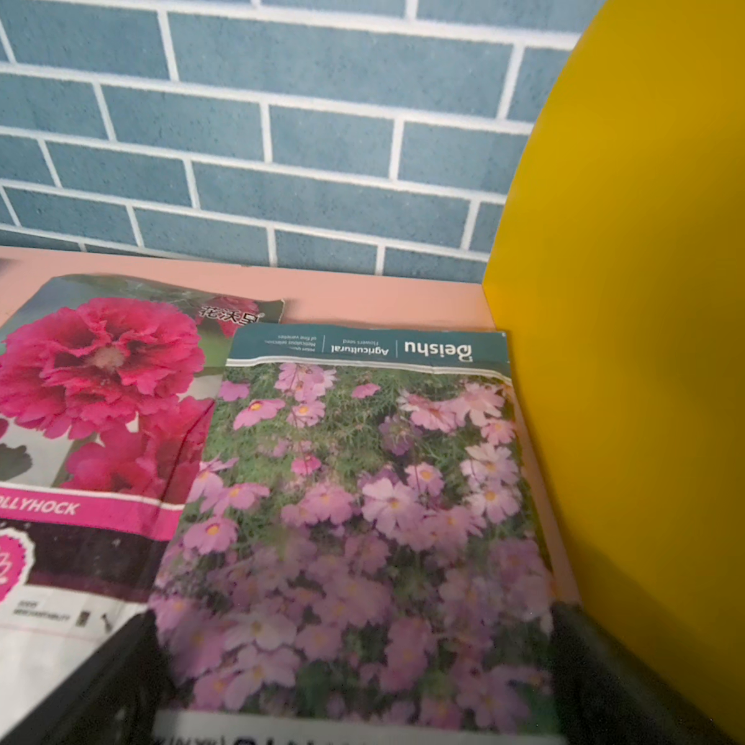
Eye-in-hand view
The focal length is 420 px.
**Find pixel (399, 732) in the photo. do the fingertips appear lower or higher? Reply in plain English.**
In the photo, the fingertips appear higher than pixel (399, 732).

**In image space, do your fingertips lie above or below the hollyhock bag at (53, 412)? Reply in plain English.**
The fingertips appear below the hollyhock bag at (53, 412) in the camera image.

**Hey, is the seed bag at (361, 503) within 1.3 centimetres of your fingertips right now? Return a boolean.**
False

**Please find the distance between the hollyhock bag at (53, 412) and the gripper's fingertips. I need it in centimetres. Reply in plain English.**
The distance from the fingertips to the hollyhock bag at (53, 412) is 12.3 centimetres.

